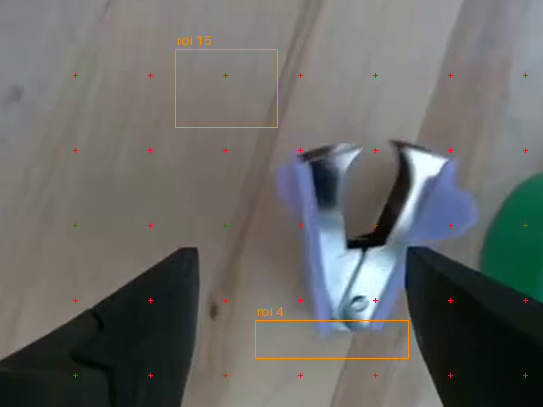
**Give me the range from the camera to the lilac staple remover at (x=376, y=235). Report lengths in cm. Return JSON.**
{"result_cm": 12.9}

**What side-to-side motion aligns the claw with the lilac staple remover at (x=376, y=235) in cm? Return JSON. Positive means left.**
{"left_cm": -2.2}

